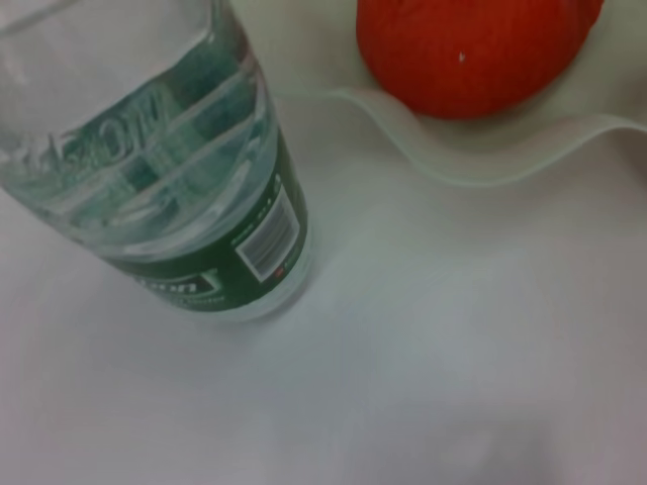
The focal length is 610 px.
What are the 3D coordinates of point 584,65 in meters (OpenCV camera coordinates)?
(0.097, -0.068, 0.235)

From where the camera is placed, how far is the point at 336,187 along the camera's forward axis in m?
0.23

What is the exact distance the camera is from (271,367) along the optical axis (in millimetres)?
211

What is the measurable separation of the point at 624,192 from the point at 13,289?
226mm

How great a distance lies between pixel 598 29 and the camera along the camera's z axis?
240mm

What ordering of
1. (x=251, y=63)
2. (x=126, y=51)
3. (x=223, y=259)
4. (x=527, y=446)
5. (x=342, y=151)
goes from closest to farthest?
(x=126, y=51)
(x=251, y=63)
(x=223, y=259)
(x=527, y=446)
(x=342, y=151)

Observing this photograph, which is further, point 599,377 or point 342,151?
point 342,151

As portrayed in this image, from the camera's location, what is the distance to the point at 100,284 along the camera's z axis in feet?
0.75

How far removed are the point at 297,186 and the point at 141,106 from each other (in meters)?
0.08

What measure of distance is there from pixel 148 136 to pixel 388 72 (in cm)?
12.2

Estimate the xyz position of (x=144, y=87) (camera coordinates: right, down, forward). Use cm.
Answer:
(-3.2, -2.7, 10.6)

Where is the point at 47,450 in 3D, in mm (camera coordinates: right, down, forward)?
(-96, 70, 209)

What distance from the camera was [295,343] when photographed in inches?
8.39

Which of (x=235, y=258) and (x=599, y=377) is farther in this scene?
(x=599, y=377)

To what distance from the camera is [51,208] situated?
0.12 meters

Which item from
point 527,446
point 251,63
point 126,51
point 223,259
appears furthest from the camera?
point 527,446

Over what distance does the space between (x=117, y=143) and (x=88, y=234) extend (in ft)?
0.09

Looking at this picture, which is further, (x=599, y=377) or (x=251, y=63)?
(x=599, y=377)

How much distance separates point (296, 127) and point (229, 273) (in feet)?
0.32

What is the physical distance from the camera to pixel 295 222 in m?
0.18

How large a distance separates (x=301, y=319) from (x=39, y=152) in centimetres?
12.4

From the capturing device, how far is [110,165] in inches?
4.34

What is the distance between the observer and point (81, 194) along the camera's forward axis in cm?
11.3
